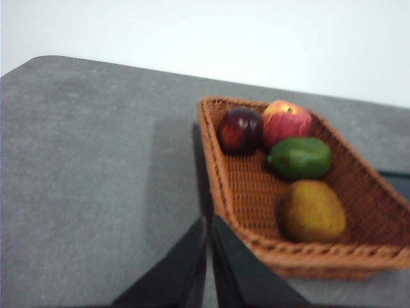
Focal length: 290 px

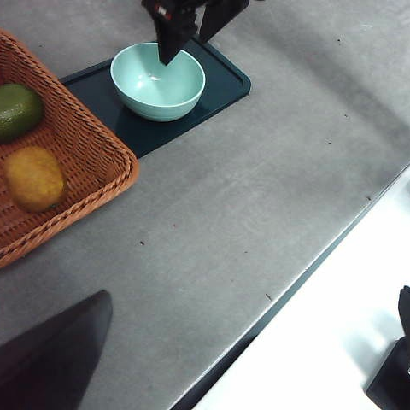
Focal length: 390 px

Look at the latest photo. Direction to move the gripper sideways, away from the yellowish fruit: right.
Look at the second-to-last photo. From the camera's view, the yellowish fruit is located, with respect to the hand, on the right.
